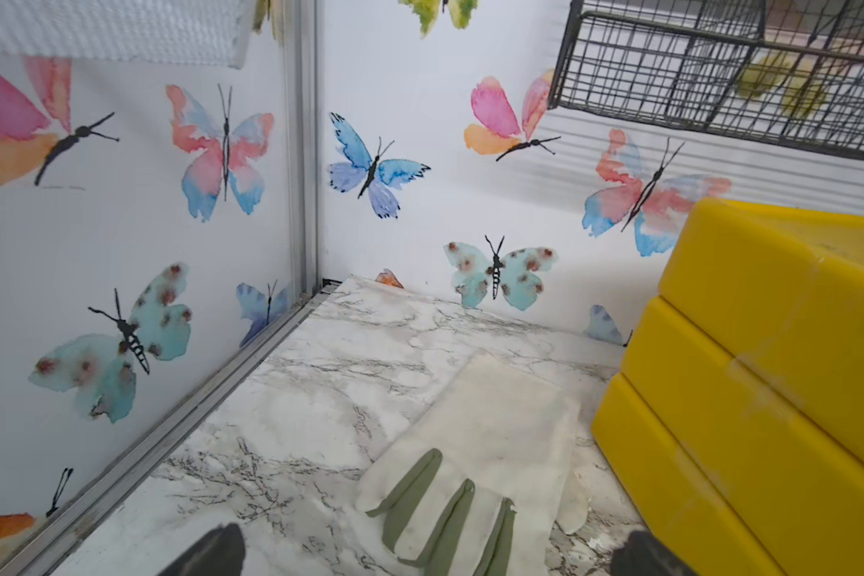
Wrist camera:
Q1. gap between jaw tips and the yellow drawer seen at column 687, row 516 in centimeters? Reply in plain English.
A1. The yellow drawer seen at column 687, row 516 lies roughly 26.4 centimeters from the fingertips.

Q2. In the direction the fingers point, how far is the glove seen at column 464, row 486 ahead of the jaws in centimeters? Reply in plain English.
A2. The forward distance from the fingertips along the gripper's axis to the glove seen at column 464, row 486 is 16.3 centimeters.

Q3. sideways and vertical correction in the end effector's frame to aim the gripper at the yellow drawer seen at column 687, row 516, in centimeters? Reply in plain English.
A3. To center the yellow drawer seen at column 687, row 516 on the tool axis, the gripper moves 18.1 centimeters right and 14.7 centimeters down.

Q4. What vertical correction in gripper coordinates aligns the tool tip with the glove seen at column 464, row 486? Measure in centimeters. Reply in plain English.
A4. The gripper's vertical error to the glove seen at column 464, row 486, expressed in its own frame, is 16.4 centimeters down.

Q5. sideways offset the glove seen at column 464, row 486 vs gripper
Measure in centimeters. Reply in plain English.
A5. The TCP must translate sideways to align with the glove seen at column 464, row 486, by 3.2 centimeters right.

